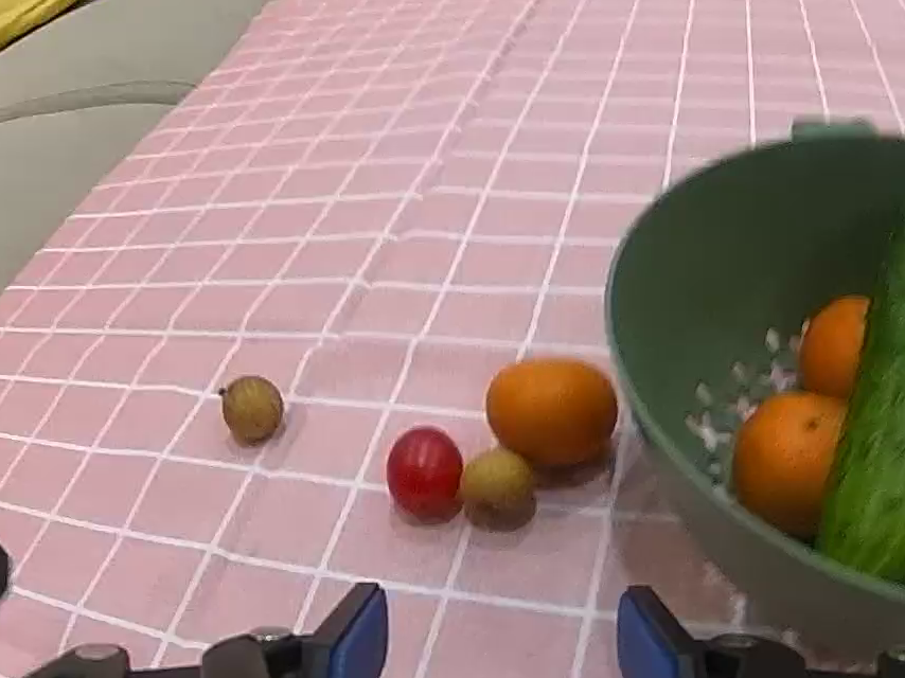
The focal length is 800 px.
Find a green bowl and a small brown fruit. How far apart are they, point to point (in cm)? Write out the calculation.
Green bowl: pixel (655, 338), depth ~ 24.3 cm
Small brown fruit: pixel (498, 486), depth ~ 25.5 cm
Gap across the image ~ 6.7 cm
Depth gap = 25.5 - 24.3 = 1.2 cm
Straight-line distance = sqrt(gap across the image**2 + depth gap**2) = sqrt(6.7**2 + 1.2**2) = 6.8 cm
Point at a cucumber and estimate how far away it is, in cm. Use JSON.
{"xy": [899, 402], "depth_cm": 19.3}
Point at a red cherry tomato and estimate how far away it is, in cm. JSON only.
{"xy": [424, 474], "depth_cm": 26.1}
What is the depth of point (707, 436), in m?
0.269
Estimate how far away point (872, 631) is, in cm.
15.8
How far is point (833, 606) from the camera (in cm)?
15.7
